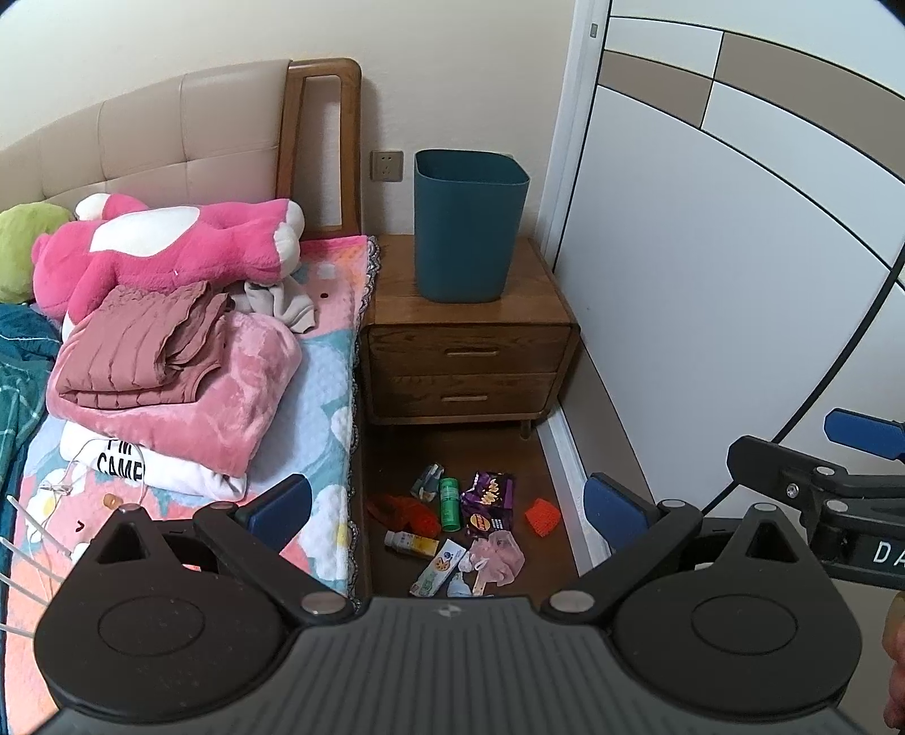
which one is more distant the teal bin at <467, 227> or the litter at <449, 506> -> litter
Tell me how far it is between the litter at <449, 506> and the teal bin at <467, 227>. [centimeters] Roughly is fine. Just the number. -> 67
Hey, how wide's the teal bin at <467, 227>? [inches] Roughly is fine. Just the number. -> 8
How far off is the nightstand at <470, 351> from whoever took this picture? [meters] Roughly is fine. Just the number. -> 0.97
